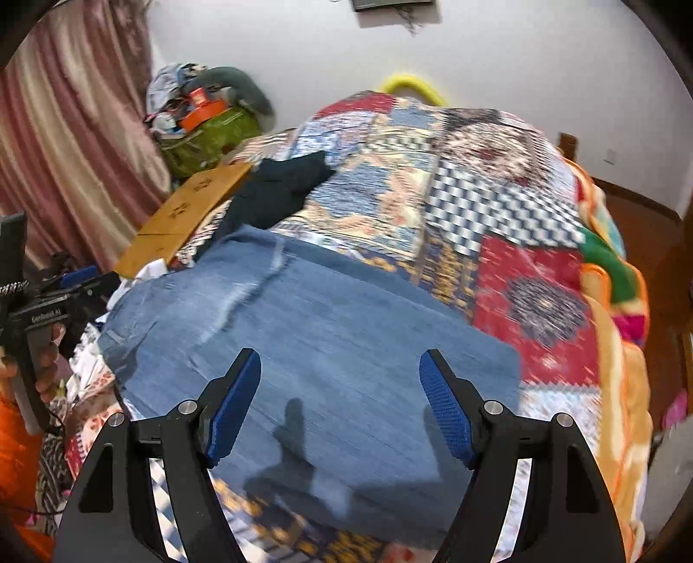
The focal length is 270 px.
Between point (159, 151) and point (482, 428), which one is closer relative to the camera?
point (482, 428)

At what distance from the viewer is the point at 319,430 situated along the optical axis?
150 millimetres

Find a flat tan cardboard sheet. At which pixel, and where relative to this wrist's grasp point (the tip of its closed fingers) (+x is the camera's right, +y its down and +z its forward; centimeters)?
(186, 212), offset (-45.0, -25.6, 55.1)

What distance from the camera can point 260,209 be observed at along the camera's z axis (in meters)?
0.41

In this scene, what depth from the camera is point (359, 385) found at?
6.77 inches

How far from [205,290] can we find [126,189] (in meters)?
1.63

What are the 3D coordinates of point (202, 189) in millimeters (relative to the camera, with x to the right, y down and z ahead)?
(-449, -321, 758)

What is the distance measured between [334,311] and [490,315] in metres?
0.17

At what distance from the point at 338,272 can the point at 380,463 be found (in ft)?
0.54

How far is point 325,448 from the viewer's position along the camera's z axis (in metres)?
0.14

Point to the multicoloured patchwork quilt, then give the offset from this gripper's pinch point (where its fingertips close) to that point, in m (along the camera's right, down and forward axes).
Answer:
[498,204], offset (0.237, -0.160, 0.204)

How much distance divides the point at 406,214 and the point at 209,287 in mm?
250

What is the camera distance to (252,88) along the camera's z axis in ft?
4.01

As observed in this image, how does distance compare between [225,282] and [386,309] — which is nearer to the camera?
[386,309]

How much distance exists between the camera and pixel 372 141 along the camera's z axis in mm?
517

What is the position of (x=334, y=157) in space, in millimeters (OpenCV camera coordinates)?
(-11, -302, 576)

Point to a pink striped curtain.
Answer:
(65, 143)

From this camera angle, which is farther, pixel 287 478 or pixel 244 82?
pixel 244 82

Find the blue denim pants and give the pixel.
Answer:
(347, 347)

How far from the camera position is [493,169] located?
1.164 ft

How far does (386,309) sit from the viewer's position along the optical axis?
21.4cm
